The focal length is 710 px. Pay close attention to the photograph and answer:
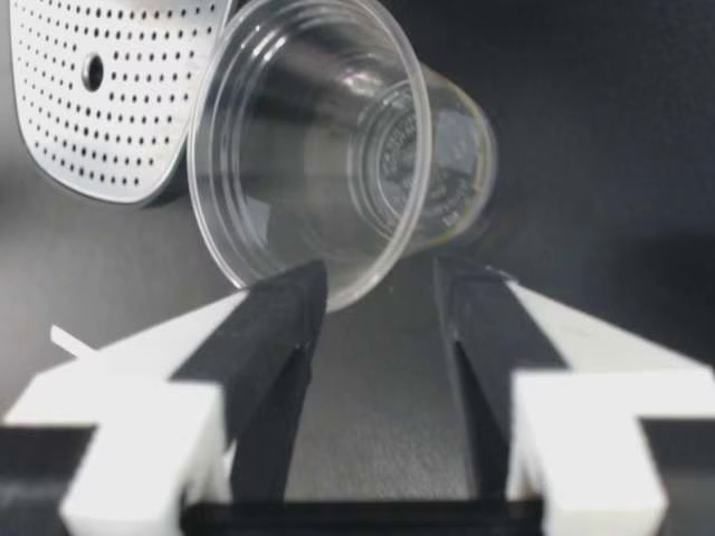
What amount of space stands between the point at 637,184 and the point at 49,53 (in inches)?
11.49

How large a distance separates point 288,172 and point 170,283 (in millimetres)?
124

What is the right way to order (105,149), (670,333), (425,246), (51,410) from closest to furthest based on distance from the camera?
(51,410), (670,333), (425,246), (105,149)

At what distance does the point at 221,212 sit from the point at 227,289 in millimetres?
96

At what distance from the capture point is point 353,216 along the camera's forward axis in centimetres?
25.8

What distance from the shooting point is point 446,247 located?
0.802 feet

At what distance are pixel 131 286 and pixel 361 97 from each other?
0.18m

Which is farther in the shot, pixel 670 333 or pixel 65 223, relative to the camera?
pixel 65 223

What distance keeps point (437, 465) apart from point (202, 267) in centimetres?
14.3

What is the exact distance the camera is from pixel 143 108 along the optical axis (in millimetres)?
313

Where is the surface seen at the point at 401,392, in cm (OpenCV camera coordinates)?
(1.7, 4.1, 25.8)

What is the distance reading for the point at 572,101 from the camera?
0.22m

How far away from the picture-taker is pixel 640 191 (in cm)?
20.4

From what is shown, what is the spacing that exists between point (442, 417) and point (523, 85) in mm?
114

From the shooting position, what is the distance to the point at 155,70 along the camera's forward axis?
1.004 feet

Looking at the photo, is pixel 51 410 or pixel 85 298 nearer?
pixel 51 410

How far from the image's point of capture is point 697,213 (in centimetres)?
19.5

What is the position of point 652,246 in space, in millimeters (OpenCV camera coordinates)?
(85, -9, 203)

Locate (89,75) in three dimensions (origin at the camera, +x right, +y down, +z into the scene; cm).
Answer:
(-12.6, -9.7, 33.9)

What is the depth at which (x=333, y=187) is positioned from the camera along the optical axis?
255 mm

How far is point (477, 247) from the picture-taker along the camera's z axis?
0.24 metres

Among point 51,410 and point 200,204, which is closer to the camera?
point 51,410

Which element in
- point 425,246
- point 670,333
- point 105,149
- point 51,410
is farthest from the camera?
point 105,149
